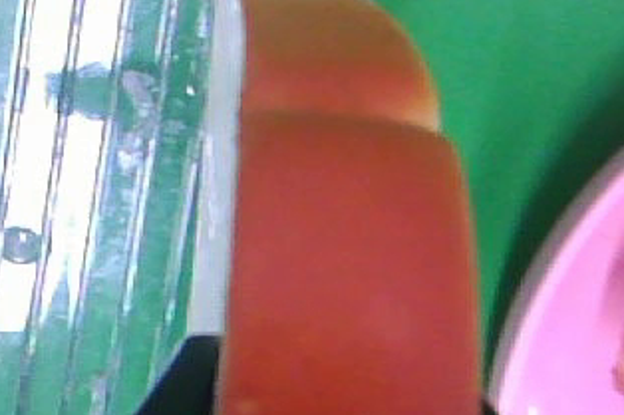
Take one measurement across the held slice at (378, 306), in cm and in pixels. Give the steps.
True size ≈ 1.9 cm
Opposite edges: (230, 300), (476, 310)
Size in the image = √((476 − 230)² + (310 − 300)²) = 246 px
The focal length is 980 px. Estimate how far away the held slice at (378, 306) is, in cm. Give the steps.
Distance = focal length × true size ÷ size in the image = 980 × 1.9 ÷ 246 = 7.6 cm
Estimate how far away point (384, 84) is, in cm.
8.9
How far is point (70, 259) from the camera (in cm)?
24.9
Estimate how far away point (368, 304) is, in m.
0.072
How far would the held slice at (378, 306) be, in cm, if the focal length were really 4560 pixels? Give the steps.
Distance = focal length × true size ÷ size in the image = 4560 × 1.9 ÷ 246 = 35.2 cm
